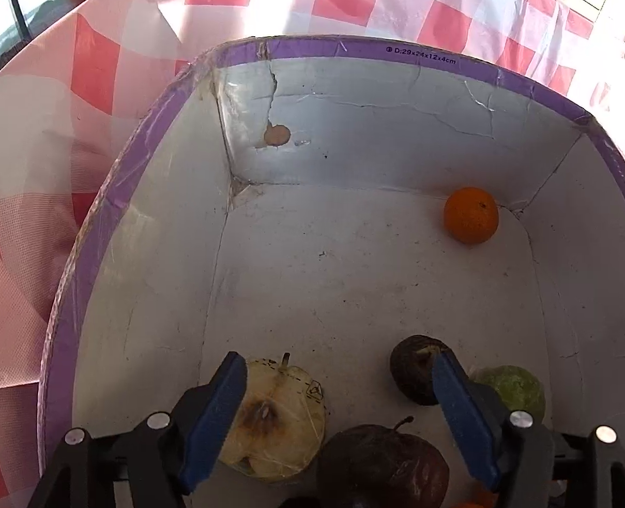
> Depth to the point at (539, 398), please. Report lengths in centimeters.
Depth: 13.7 cm.
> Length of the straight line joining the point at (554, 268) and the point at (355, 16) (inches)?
Roughly 10.9 in.
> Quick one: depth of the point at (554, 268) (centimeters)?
It's about 18.4 cm away.
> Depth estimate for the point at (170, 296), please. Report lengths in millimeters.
Roughly 149 mm from the viewpoint.
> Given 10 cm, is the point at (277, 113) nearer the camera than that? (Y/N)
N
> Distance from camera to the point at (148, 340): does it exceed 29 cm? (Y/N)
N
